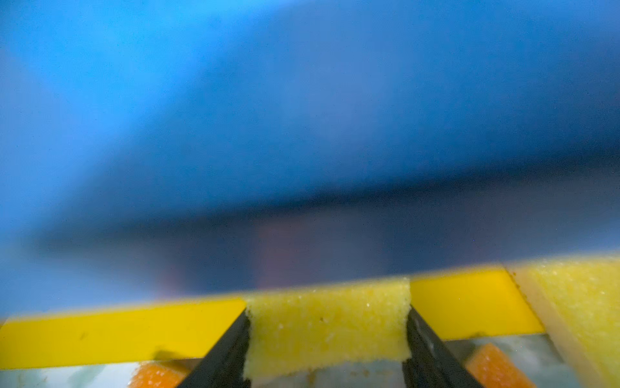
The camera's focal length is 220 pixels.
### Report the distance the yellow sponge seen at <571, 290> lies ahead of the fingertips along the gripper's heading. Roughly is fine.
0.01 m

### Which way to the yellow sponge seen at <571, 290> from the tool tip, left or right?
right

